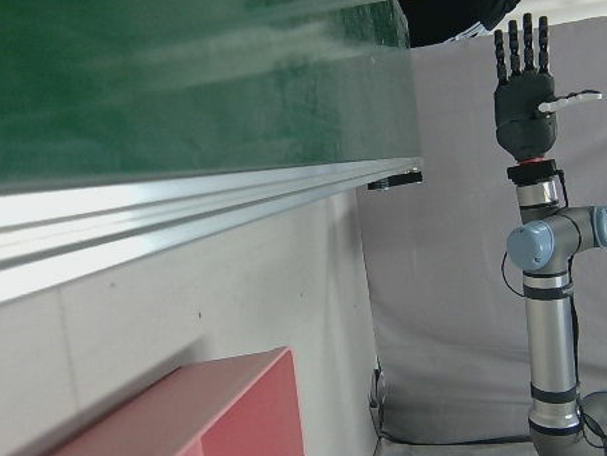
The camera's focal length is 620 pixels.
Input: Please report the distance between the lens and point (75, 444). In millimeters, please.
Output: Its depth is about 423 mm.
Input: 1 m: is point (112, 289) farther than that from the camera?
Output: Nope.
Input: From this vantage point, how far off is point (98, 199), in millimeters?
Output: Somewhere near 140 mm.
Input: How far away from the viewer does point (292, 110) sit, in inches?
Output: Maybe 11.8 in.
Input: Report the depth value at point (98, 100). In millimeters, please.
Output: The depth is 142 mm.
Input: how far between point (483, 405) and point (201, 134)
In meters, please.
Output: The distance is about 1.483 m.
